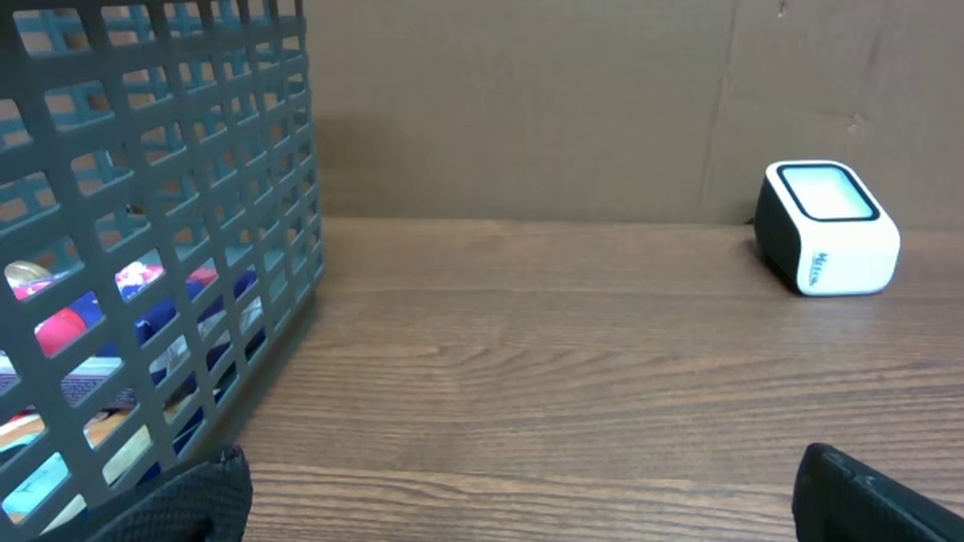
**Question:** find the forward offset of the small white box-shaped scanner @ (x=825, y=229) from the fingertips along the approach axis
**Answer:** 13.8 inches

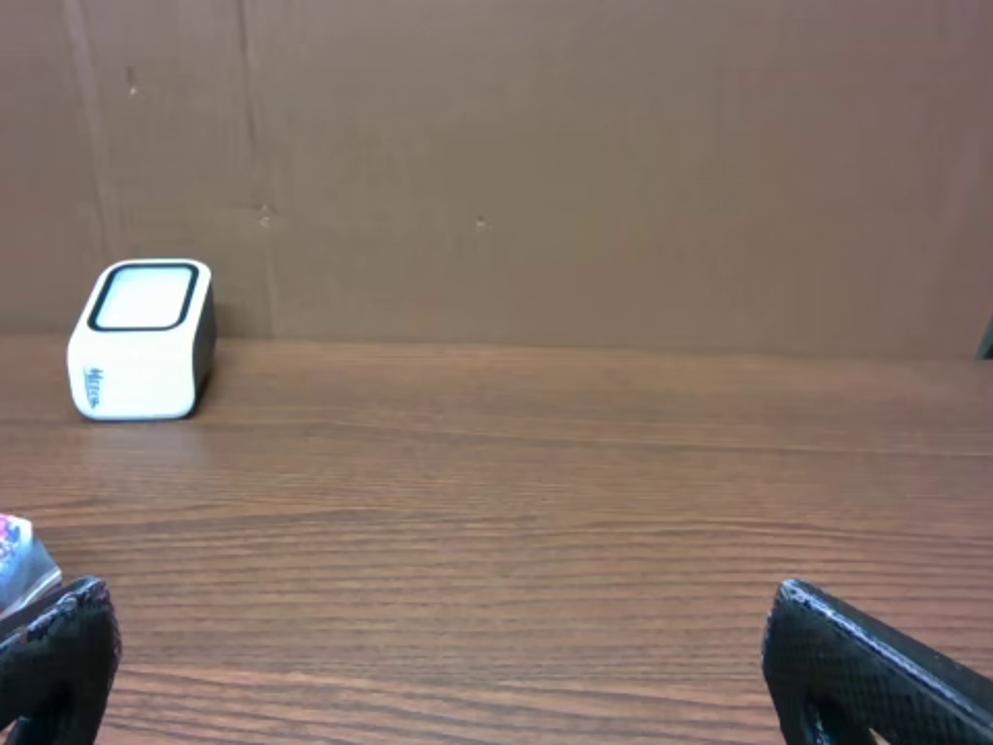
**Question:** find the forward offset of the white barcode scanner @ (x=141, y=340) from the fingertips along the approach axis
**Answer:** 14.8 inches

